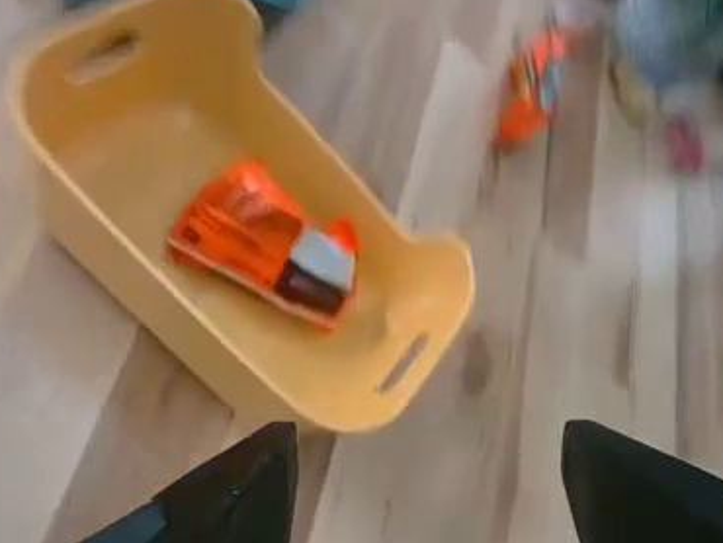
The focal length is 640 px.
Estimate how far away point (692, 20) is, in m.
0.424
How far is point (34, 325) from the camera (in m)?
0.211
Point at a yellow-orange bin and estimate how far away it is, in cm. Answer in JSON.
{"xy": [124, 129], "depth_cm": 23.8}
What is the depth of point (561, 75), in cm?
43.1
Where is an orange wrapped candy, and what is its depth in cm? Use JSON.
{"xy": [268, 249], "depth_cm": 23.4}
